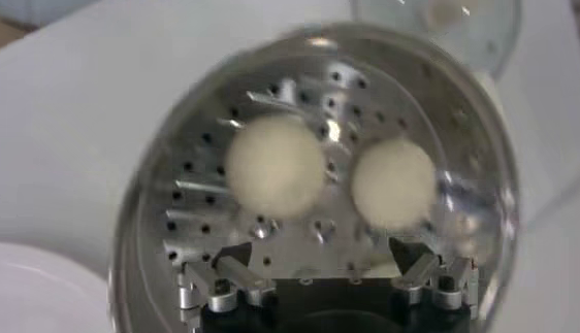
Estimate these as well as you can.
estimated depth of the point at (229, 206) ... 10.6 inches
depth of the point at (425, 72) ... 10.5 inches
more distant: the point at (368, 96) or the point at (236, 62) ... The point at (368, 96)
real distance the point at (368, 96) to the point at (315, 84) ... 2.0 inches
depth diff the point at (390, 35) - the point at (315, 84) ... -2.4 inches
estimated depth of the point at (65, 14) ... 31.2 inches
